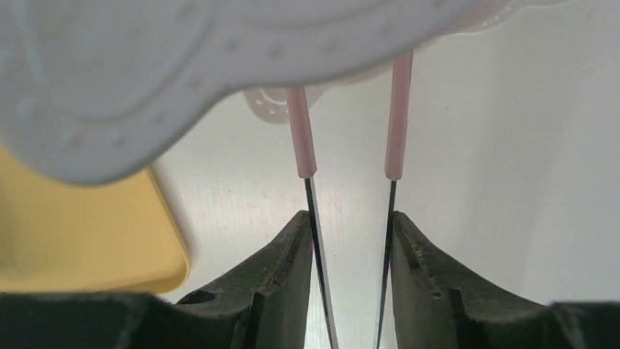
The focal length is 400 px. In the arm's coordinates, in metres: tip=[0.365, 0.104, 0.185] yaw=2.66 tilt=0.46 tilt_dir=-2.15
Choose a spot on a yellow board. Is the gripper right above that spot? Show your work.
Yellow board: at (60, 237)
Going straight down, the gripper lands at: (342, 99)
Offset right in the image ≈ -0.251 m
Offset up in the image ≈ -0.120 m
Image right, in the arm's axes = (cos(yaw), sin(yaw)) = (cos(2.66), sin(2.66)) = (-0.886, 0.463)
Image up, in the arm's axes = (-sin(yaw), cos(yaw)) = (-0.463, -0.886)
Move = offset right × image right + offset up × image up = -0.251 × (-0.886, 0.463) + (-0.120) × (-0.463, -0.886) = (0.278, -0.010) m
New position = tip + move = (0.365, 0.104) + (0.278, -0.010) = (0.643, 0.094) m
Length of the move = √(0.278² + (-0.010)²) = 0.278 m
Lined up (within 0.02 m)? 0.278 ≥ 0.02, so no
